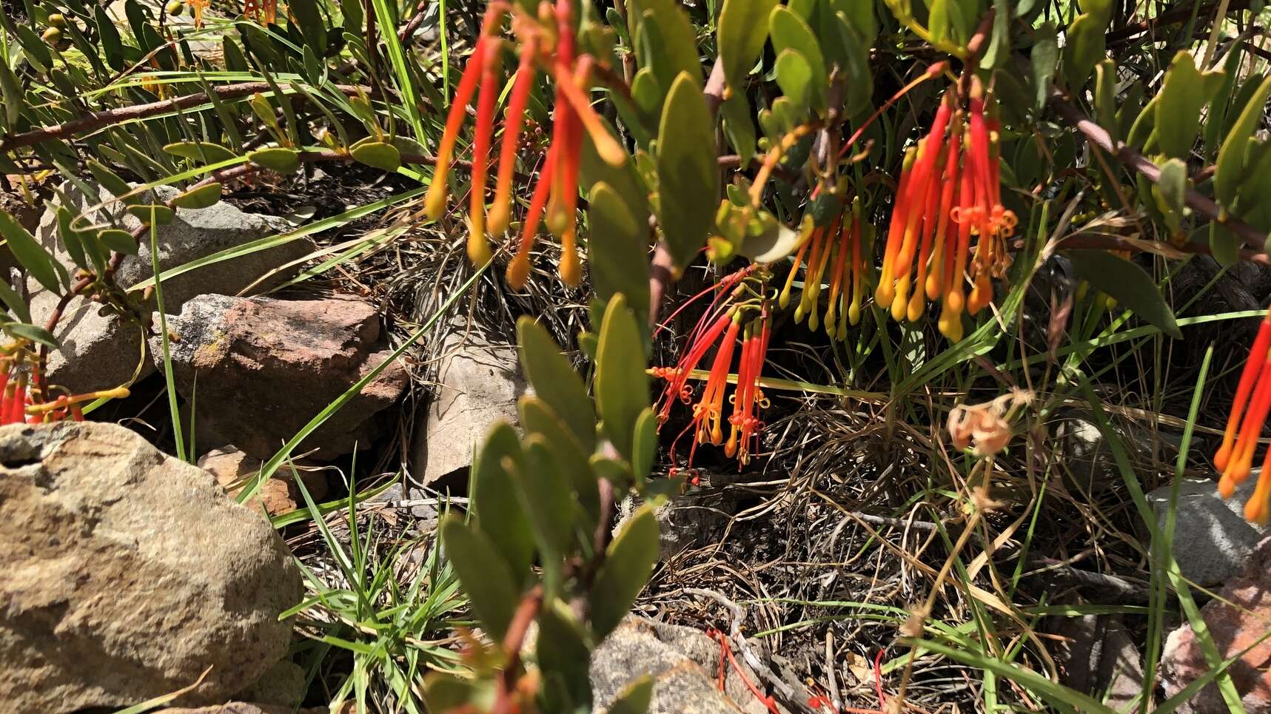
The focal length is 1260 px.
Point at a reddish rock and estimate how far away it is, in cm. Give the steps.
Pixel: (280, 370)
Edges: (156, 358), (405, 382)
Span in the image = sqrt((405 - 156)**2 + (382 - 358)**2) = 250 px
True span ~ 11.4 cm
Depth = focal length * true span / span in the image = 1260 * 11.4 / 250 = 57.5 cm
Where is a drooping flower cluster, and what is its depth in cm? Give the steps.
Pixel: (562, 144)
Edges: (511, 284), (545, 2)
Span in the image = sqrt((545 - 511)**2 + (284 - 2)**2) = 284 px
True span ~ 5.7 cm
Depth = focal length * true span / span in the image = 1260 * 5.7 / 284 = 25.3 cm
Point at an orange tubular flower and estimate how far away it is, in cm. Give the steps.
Pixel: (484, 149)
Edges: (475, 267), (493, 37)
Span in the image = sqrt((493 - 475)**2 + (267 - 37)**2) = 231 px
True span ~ 4.6 cm
Depth = focal length * true span / span in the image = 1260 * 4.6 / 231 = 25.1 cm
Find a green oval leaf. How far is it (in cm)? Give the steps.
Pixel: (685, 170)
Edges: (682, 267), (687, 72)
Span in the image = sqrt((687 - 682)**2 + (267 - 72)**2) = 195 px
True span ~ 4.4 cm
Depth = focal length * true span / span in the image = 1260 * 4.4 / 195 = 28.4 cm
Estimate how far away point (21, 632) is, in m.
0.405
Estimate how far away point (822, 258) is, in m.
0.428
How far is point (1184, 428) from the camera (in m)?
0.544
